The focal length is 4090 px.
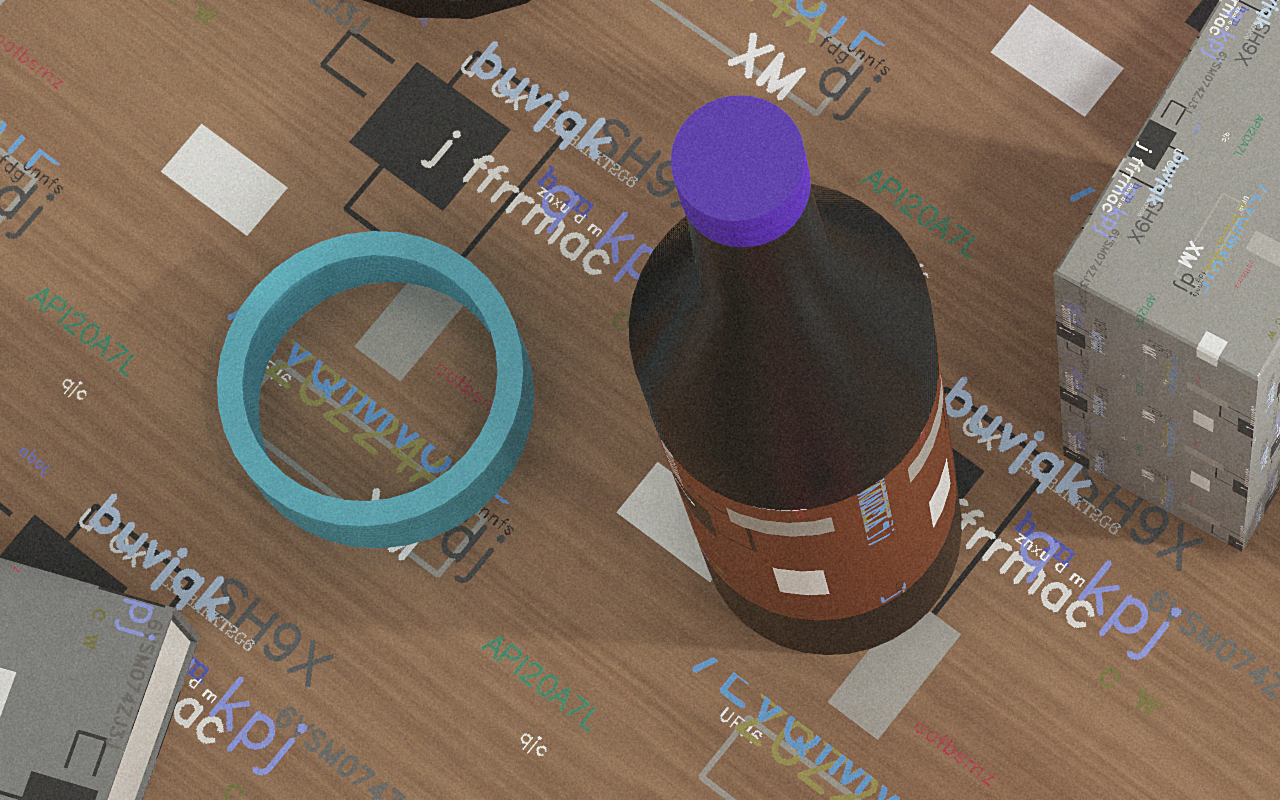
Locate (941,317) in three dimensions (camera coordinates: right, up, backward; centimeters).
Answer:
(8.9, 2.4, -121.2)

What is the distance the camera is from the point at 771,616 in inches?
45.49

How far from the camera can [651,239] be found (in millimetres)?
1230

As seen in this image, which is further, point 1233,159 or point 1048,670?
point 1048,670

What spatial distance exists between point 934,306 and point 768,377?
0.238 m

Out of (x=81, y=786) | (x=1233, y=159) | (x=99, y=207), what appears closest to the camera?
(x=1233, y=159)

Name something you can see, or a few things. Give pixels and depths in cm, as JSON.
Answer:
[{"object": "bottle", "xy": [796, 390], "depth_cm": 98.7}]

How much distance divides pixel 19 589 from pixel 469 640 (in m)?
0.131

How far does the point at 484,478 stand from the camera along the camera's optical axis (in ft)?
3.917

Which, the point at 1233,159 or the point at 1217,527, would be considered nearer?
the point at 1233,159

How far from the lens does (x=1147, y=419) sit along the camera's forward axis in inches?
43.83

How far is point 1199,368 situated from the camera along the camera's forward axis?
1046mm

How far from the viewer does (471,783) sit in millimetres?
1185

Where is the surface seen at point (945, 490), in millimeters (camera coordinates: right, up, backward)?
(83, -25, -1118)

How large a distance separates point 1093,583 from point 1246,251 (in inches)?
6.75

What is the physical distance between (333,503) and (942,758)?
191 millimetres

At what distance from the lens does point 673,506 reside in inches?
47.40

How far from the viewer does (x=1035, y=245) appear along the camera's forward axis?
1.216 m
